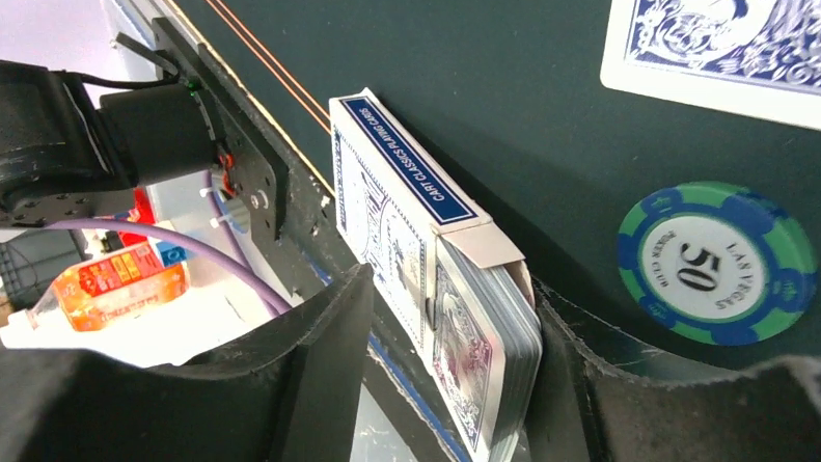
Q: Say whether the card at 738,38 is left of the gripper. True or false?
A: false
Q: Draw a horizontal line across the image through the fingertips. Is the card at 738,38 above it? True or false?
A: true
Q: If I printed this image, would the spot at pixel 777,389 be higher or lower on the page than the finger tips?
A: lower
